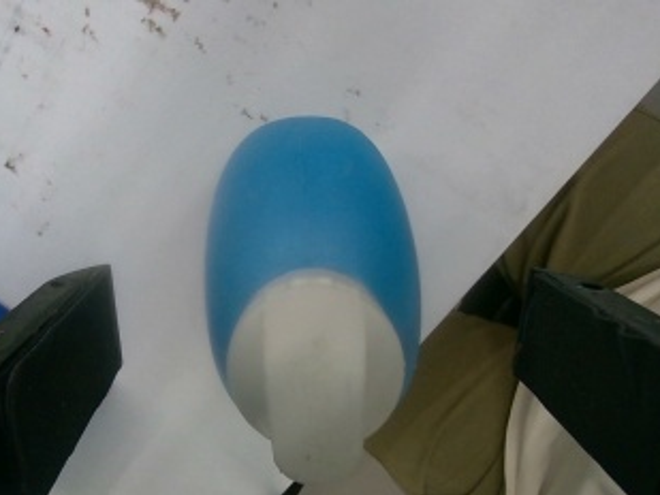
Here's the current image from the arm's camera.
Find the true width of the white cap. My estimate is 31 millimetres.
What's the 3D distance the bottle @ (310,257) to the white cap @ (315,350)? Best guess: 20 millimetres.
